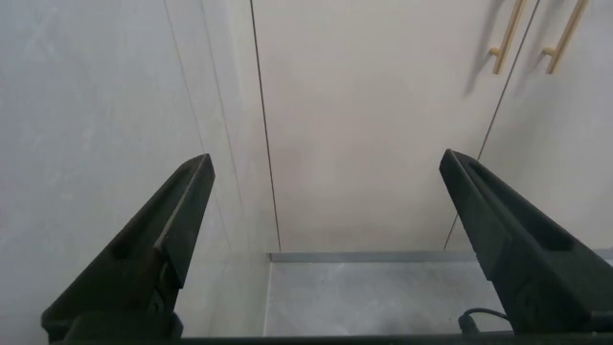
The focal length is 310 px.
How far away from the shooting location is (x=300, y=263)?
2.848ft

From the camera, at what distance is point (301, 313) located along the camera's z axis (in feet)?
2.503

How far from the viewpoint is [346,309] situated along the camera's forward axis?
77.6 centimetres

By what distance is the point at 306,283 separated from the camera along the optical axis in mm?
824

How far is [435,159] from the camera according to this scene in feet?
1.950

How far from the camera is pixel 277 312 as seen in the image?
2.493 feet

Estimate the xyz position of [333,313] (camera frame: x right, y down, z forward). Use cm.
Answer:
(6.8, 33.9, 76.6)

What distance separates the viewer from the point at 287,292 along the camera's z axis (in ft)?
2.629

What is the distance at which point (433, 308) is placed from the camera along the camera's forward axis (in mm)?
781

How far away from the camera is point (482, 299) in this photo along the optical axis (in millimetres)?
800
